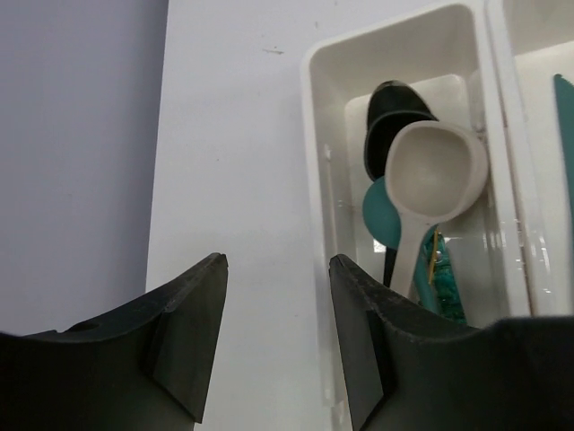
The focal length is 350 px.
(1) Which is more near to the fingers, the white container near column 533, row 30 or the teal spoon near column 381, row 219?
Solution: The teal spoon.
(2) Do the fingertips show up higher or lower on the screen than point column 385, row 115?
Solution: Lower.
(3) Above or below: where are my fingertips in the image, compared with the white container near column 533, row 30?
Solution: Below.
